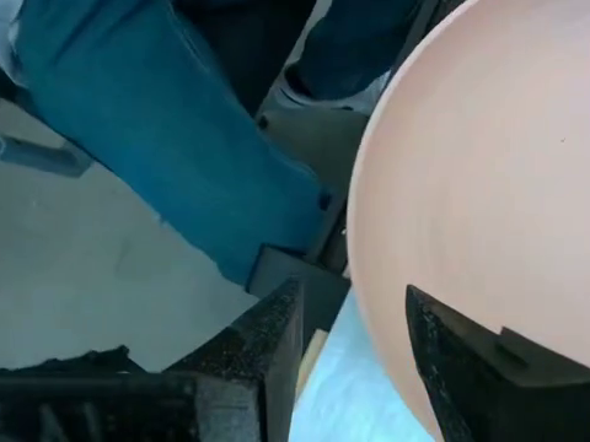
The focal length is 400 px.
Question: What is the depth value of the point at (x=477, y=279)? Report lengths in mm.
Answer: I'd say 146 mm.

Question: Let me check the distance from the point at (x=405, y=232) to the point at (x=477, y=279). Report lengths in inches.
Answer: Around 1.3 in, point to point.

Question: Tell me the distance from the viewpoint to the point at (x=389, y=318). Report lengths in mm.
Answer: That's 143 mm.

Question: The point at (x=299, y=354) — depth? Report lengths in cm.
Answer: It's about 9.6 cm away.

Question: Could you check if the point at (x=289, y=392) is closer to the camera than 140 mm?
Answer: Yes.

